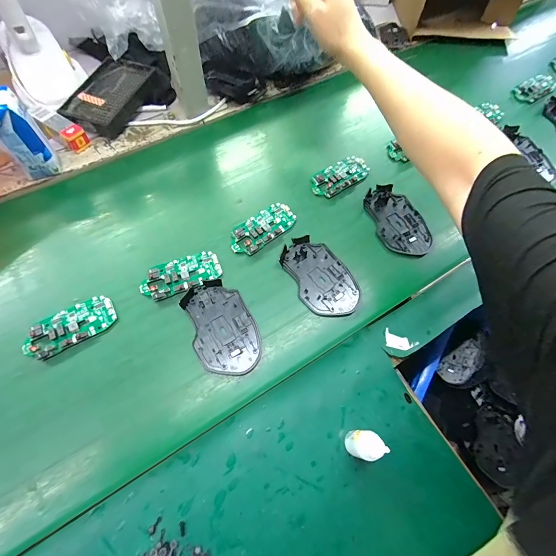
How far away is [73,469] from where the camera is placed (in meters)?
0.309

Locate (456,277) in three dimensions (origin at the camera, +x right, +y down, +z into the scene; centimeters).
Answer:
(22.6, -0.1, 40.1)

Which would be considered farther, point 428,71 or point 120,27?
point 428,71

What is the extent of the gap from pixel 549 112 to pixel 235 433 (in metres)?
0.748

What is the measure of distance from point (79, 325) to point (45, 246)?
0.132 metres

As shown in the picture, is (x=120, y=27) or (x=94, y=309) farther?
(x=120, y=27)

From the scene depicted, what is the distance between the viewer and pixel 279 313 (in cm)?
38.7

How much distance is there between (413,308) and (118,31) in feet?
2.017

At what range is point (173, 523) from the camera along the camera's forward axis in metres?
0.289

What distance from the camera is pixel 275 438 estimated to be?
32.3 centimetres

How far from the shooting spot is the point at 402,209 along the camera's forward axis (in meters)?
0.460

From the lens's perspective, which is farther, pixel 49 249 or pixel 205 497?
pixel 49 249

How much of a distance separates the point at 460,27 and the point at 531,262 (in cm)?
77.5

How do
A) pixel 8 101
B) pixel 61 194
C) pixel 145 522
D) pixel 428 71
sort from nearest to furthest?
pixel 145 522 < pixel 8 101 < pixel 61 194 < pixel 428 71

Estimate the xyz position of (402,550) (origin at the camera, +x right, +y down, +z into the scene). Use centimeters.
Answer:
(11.5, 25.3, 29.3)

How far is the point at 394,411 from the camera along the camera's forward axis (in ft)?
1.130

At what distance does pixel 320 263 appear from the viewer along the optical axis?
41.7 centimetres

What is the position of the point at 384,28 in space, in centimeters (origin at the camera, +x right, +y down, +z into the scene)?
(21.7, -50.7, 64.0)

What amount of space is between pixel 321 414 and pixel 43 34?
0.670 m

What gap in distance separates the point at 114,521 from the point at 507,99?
865 mm

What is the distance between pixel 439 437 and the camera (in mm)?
332

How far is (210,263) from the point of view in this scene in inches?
16.02

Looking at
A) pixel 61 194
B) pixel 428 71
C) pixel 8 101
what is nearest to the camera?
pixel 8 101
